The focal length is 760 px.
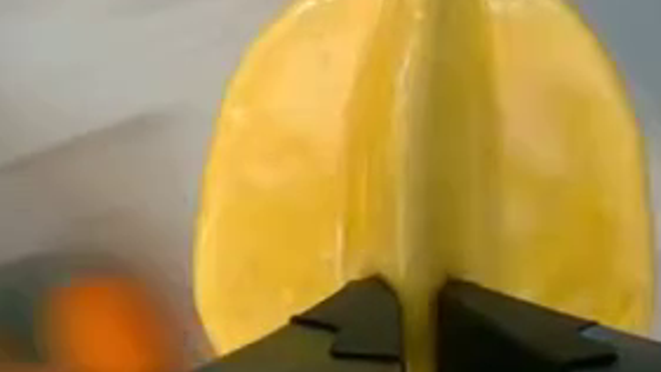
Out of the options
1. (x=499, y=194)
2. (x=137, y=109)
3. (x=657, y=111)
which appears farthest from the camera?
(x=137, y=109)

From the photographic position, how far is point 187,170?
26.7 cm

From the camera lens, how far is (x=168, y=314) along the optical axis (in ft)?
0.91

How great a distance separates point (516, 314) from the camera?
8.2 centimetres

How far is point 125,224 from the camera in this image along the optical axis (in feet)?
0.91

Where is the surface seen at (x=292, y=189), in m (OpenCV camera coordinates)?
(-0.006, 0.001, 0.129)

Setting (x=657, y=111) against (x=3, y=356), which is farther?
(x=3, y=356)

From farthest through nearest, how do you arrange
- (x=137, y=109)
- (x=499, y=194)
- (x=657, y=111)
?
(x=137, y=109) → (x=657, y=111) → (x=499, y=194)

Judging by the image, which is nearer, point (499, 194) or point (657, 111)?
point (499, 194)

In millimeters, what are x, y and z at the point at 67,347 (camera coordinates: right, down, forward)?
(-96, 59, 278)

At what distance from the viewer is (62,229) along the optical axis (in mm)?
281

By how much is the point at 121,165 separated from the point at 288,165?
15.8 centimetres

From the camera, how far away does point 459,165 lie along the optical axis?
116 mm

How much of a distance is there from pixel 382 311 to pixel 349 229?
0.123 feet

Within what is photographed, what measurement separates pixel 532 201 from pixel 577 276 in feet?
0.05

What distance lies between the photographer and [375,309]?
3.48 inches

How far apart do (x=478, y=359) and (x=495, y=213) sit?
4.5 cm

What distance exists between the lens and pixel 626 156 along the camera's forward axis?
12.7 centimetres

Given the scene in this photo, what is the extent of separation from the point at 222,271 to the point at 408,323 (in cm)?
5.5

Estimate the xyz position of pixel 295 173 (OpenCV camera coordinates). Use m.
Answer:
(-0.006, -0.002, 0.128)

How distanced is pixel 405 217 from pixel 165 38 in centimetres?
17.1

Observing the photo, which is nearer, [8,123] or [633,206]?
[633,206]

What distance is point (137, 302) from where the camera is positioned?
0.28m
